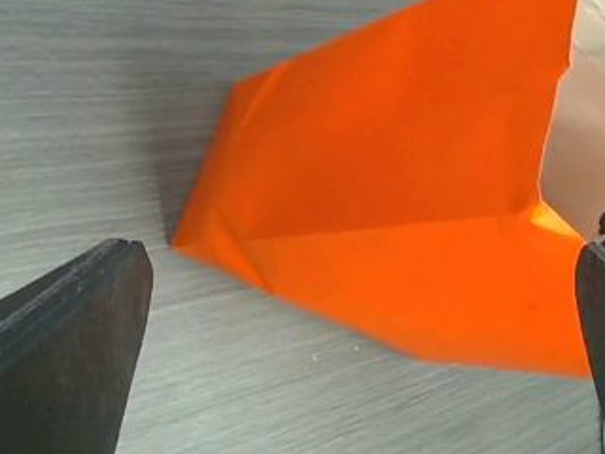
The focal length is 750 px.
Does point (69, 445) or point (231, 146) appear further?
point (231, 146)

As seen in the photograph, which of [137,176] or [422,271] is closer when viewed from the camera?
[422,271]

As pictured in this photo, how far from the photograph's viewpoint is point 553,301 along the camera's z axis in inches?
11.12

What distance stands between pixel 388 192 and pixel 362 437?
0.908ft

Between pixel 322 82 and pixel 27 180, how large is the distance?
0.535 ft

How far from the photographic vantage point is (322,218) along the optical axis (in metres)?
0.310

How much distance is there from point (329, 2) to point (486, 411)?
329 mm

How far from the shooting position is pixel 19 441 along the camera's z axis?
100mm

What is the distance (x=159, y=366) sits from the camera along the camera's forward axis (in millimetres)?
433

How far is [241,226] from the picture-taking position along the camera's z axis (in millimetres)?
369

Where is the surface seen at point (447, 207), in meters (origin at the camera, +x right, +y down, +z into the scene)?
(0.049, -0.007, 0.249)

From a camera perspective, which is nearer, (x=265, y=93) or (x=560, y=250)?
(x=560, y=250)

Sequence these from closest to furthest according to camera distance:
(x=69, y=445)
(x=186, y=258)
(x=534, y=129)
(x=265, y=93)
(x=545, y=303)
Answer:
(x=69, y=445)
(x=534, y=129)
(x=545, y=303)
(x=265, y=93)
(x=186, y=258)

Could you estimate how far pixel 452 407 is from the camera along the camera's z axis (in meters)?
0.556

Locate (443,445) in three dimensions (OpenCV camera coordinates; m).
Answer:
(0.103, 0.159, 0.548)

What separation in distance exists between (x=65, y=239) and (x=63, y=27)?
11.4 cm

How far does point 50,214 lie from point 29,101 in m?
0.060

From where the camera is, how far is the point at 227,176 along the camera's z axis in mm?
399

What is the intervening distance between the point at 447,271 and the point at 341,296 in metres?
0.093

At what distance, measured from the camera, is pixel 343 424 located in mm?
500

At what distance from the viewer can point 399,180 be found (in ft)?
0.898

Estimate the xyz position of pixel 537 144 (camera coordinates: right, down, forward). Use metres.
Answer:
(0.073, -0.025, 0.223)

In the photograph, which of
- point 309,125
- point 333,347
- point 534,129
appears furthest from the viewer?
point 333,347
